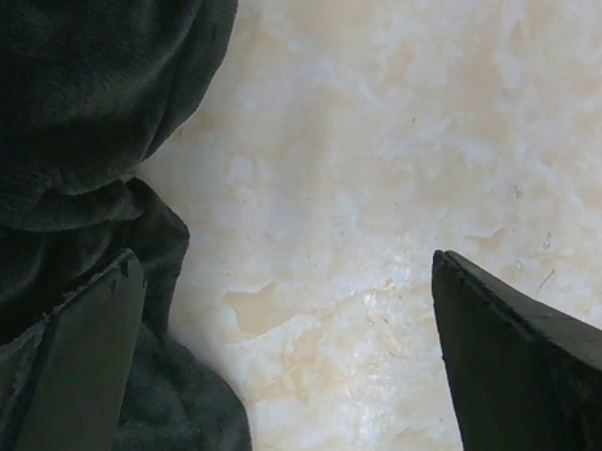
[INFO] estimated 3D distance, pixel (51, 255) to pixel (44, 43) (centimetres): 7.4
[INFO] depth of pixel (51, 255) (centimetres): 19.0
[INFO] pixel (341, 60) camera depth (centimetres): 32.2
